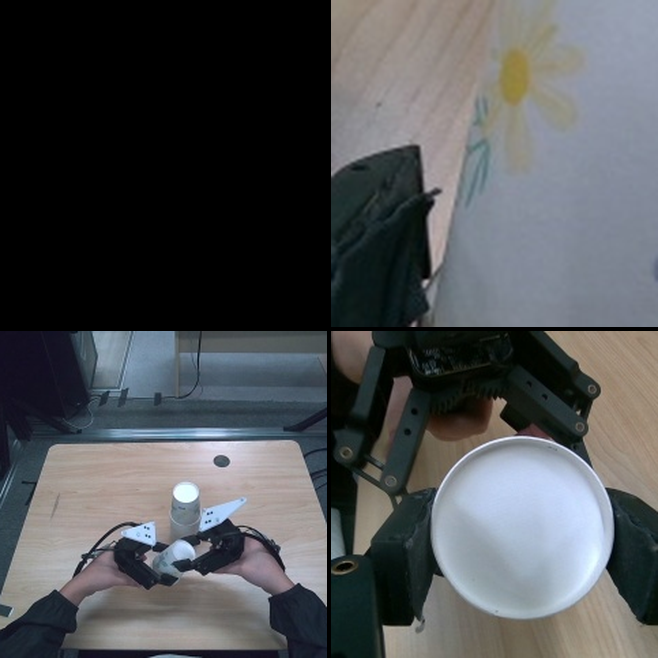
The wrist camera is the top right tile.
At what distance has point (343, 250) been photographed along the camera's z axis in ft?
0.23

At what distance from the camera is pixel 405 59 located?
0.21 m

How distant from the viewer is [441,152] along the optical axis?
0.19 meters

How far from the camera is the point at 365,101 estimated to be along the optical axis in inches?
7.72

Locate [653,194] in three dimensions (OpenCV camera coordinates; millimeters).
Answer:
(15, 3, 56)

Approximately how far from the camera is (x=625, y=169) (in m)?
0.06

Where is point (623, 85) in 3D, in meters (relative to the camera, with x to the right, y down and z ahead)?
(0.012, -0.007, 0.055)

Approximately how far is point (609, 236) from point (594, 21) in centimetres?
2.1

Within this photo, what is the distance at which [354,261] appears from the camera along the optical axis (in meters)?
0.07

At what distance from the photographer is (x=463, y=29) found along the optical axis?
21.8cm

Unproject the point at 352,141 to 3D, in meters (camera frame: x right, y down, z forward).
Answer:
(-0.041, -0.007, 0.188)

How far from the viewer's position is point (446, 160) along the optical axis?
0.19 m

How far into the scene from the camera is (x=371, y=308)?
3.05 inches
